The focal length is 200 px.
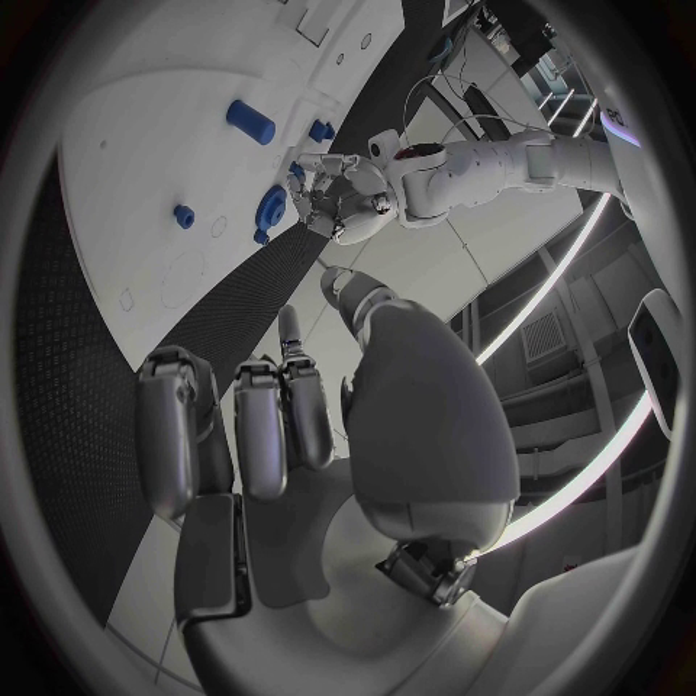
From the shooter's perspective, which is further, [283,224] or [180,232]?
[283,224]

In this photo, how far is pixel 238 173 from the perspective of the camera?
0.161m

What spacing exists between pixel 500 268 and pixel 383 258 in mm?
946

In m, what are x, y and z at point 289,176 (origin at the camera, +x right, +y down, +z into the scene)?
(-0.079, -0.207, 0.247)

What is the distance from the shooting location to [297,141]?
20.7cm

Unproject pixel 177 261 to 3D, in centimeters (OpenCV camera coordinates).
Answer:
(-17.2, -7.2, 15.5)

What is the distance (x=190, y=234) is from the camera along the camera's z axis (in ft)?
0.500

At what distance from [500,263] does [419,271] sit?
26.28 inches

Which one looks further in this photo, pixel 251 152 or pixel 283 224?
pixel 283 224

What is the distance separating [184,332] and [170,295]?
0.351ft

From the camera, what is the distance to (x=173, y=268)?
154mm

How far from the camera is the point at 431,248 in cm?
131.5

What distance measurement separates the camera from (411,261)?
137.1cm

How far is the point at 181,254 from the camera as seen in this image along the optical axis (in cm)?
15.6

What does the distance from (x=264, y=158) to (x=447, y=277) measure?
4.987ft

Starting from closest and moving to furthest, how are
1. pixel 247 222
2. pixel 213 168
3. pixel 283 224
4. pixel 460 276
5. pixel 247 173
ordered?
1. pixel 213 168
2. pixel 247 173
3. pixel 247 222
4. pixel 283 224
5. pixel 460 276

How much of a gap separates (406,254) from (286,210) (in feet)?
4.030

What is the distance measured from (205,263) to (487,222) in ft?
5.340

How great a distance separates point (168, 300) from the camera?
17.2cm

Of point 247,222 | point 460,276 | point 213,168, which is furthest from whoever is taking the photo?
point 460,276

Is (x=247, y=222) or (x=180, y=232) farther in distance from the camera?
(x=247, y=222)

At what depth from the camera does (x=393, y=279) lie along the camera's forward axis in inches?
56.38

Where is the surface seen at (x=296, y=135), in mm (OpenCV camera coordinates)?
(-59, -221, 194)
